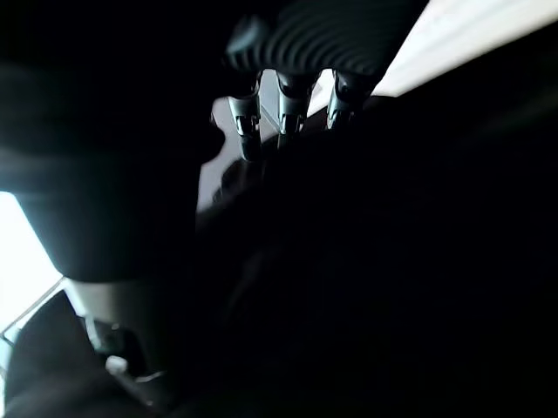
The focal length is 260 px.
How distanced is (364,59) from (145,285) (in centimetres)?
7.8

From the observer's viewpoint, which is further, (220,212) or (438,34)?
(438,34)

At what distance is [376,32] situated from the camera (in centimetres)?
6.1

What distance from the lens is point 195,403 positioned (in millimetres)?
77

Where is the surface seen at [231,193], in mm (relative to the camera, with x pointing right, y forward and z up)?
(-18, 120, 12)

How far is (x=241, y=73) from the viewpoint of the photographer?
0.069 metres

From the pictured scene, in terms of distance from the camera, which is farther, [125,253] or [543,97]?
[543,97]

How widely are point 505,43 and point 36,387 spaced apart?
25.9 cm

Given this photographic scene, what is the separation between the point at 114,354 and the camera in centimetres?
6.9

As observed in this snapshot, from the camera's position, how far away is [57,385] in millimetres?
95

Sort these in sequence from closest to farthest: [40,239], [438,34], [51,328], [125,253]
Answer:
[125,253]
[40,239]
[51,328]
[438,34]

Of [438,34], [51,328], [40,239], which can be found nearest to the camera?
[40,239]

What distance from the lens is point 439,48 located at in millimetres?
171

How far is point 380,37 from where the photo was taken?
0.062m

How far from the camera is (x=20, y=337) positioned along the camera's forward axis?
124 mm

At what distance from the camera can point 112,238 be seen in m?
0.055

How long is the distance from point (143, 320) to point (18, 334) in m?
0.115

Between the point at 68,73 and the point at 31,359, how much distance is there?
12.0 centimetres

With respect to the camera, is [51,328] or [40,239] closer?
[40,239]

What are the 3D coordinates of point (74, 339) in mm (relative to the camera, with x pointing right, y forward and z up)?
(-87, 115, -53)

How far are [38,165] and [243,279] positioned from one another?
6.8cm

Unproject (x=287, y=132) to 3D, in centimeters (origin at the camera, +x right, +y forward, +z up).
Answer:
(1.0, 15.9, 5.2)

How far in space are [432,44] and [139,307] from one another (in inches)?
9.14
